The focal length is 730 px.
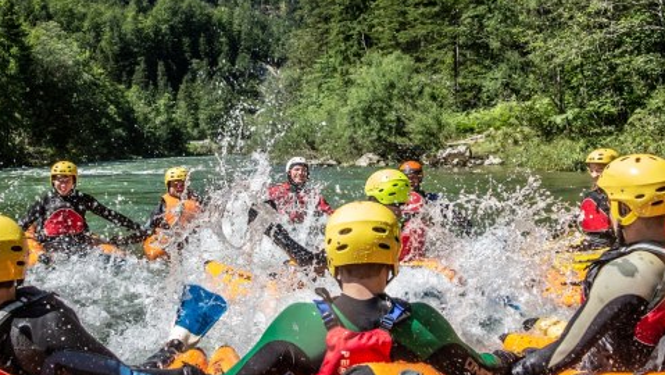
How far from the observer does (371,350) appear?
132 inches

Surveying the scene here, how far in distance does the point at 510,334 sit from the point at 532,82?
1265 inches

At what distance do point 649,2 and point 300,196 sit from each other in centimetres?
1898

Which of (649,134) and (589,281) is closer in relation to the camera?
(589,281)

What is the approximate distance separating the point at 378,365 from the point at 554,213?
13165mm

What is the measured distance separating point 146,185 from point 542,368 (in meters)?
24.8

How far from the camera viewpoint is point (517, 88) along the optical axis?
138 ft

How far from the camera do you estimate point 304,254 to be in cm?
794

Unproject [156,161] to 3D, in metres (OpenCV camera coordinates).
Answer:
(-12.17, -1.77, 49.74)

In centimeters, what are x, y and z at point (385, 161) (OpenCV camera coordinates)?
(272, -135, 3896)

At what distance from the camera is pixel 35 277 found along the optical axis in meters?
9.58

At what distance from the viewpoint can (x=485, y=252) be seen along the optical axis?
30.0 ft

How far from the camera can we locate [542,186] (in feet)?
76.6

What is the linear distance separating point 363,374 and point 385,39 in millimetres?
54696

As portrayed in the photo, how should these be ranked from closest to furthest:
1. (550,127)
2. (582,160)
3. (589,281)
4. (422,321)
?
1. (422,321)
2. (589,281)
3. (582,160)
4. (550,127)

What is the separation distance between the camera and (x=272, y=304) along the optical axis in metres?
7.68

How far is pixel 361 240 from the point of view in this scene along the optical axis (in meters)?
3.36

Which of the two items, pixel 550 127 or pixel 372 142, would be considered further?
pixel 372 142

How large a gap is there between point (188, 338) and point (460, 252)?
4674mm

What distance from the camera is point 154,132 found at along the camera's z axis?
255 feet

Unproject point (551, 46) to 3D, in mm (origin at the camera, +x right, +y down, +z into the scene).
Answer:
(8050, -5215, 28004)

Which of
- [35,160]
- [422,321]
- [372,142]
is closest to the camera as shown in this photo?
[422,321]

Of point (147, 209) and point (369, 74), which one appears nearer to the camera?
point (147, 209)
